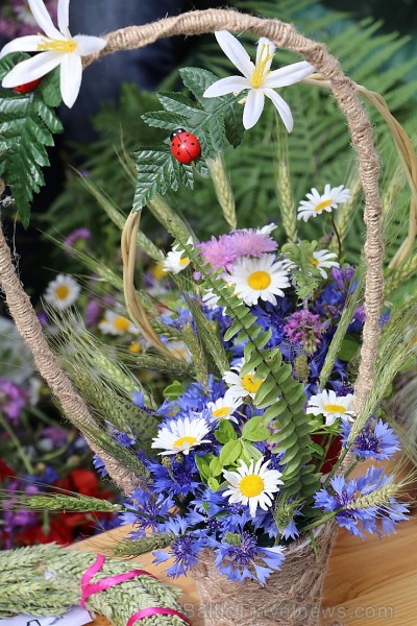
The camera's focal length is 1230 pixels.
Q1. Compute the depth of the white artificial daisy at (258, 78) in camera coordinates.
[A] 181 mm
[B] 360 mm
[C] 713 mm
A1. [C]

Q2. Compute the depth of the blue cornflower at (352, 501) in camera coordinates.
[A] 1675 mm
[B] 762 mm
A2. [B]

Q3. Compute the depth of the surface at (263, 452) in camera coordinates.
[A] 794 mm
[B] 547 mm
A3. [A]

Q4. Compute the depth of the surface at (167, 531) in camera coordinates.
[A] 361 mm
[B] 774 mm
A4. [B]

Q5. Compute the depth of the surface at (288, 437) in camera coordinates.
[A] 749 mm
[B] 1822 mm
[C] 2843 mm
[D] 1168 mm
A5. [A]

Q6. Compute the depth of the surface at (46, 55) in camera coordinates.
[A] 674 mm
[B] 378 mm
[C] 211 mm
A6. [A]

